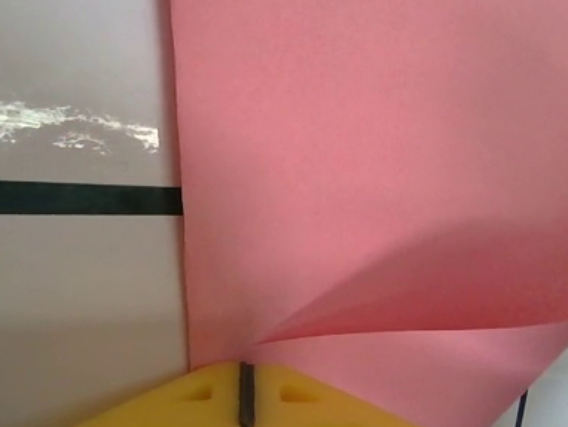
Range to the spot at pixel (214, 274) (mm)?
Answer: Approx. 90 mm.
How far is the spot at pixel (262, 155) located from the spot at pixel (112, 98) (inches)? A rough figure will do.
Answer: Approx. 1 in.
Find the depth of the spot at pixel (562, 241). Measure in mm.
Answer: Approx. 165 mm.
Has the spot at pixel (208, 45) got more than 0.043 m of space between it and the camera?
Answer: Yes.
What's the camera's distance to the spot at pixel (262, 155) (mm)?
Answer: Approx. 92 mm.
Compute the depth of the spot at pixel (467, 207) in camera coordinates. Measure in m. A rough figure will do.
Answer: Approx. 0.13 m.
